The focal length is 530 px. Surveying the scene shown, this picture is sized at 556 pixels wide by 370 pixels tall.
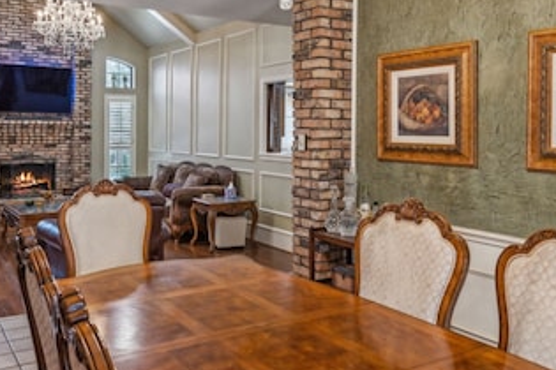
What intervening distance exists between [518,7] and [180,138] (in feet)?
19.9

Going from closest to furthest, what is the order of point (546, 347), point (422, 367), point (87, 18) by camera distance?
point (422, 367), point (546, 347), point (87, 18)

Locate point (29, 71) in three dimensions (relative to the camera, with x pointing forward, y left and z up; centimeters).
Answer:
(780, 392, 179)

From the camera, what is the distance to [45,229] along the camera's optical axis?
4.38 metres

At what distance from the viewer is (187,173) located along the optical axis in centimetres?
742

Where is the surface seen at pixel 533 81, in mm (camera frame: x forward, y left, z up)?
(2927, -1292, 547)

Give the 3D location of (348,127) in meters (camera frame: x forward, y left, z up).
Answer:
(4.01, -0.49, 0.44)

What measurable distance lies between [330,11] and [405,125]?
0.97 m

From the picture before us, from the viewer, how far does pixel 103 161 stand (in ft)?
29.5

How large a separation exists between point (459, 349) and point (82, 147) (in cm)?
791

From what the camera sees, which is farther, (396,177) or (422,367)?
(396,177)

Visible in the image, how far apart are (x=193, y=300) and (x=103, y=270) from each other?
749mm

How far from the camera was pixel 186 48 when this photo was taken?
805cm

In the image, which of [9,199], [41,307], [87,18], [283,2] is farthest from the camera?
[9,199]

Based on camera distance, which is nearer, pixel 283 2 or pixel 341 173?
pixel 283 2

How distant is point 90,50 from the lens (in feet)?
27.8

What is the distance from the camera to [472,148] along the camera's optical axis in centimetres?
327

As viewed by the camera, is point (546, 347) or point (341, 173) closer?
point (546, 347)

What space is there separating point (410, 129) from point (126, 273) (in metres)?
2.14

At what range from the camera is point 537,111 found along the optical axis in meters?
2.94

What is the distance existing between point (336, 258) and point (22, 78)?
6.16 meters

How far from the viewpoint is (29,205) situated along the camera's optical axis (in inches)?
238

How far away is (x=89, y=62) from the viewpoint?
8.44 m
